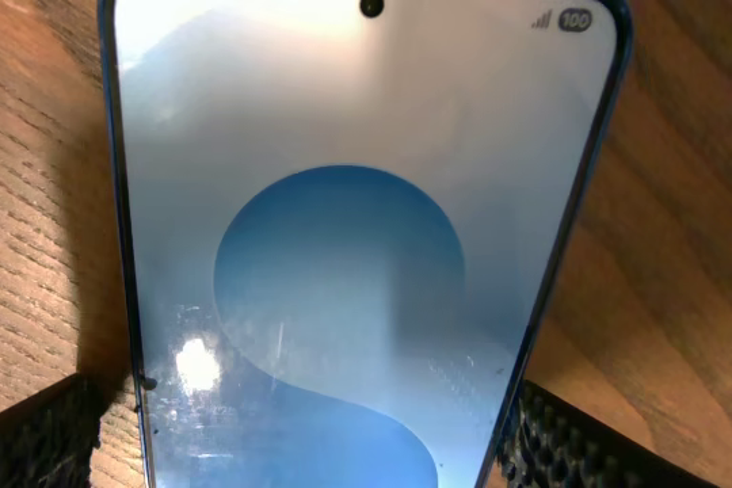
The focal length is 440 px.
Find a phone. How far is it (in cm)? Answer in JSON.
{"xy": [357, 137], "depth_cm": 6.8}
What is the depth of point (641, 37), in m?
0.07
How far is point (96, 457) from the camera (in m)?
0.10
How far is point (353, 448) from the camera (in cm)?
9.3
